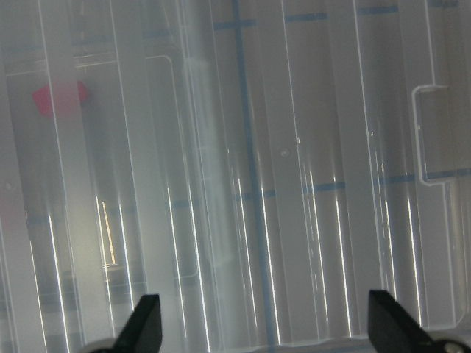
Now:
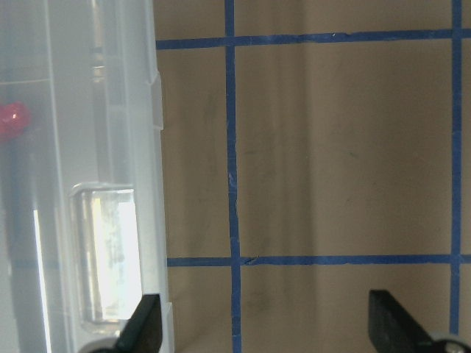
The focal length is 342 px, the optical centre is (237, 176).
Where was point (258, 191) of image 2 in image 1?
[268, 139]
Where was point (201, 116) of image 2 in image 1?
[218, 83]
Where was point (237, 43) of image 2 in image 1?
[242, 25]
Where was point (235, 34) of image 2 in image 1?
[241, 19]
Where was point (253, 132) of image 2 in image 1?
[260, 93]
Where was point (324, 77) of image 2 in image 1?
[310, 47]
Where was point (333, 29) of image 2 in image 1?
[314, 11]
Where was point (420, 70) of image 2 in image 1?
[380, 38]
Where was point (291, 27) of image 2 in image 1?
[282, 11]
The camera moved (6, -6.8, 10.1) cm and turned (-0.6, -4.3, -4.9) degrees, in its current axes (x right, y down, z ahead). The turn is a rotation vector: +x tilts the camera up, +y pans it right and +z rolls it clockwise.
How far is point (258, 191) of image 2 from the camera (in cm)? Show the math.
In image 1: (268, 139)
Lens distortion: small
Without the rotation = (268, 139) rotated by (0.6, 4.3, 4.9) degrees = (297, 139)
Parallax in y = 139 − 191 = -52 px
Pixels from centre = 139 − 176 = -37 px
Depth = (focal length × move down − pixels from centre × move ahead) / parallax = (342 × (-6.8) − (-37) × 10.1) / (-52) = (-2325.6 − (-373.7)) / (-52) = -1951.9 / (-52) = 37.5 cm
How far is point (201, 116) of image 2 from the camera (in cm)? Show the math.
In image 1: (218, 83)
Lens distortion: small
Without the rotation = (218, 83) rotated by (0.6, 4.3, 4.9) degrees = (252, 79)
Parallax in x = 252 − 201 = 51 px
Pixels from centre = 252 − 237 = 15 px
Depth = (focal length × move right − pixels from centre × move ahead) / parallax = (342 × 6 − 15 × 10.1) / 51 = (2052 − 151.5) / 51 = 1900.5 / 51 = 37.3 cm
